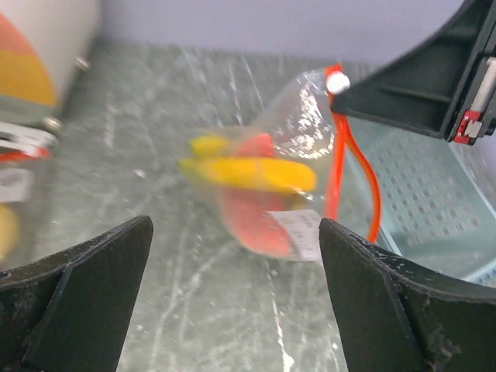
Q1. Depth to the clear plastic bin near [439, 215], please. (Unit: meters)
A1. 0.483m

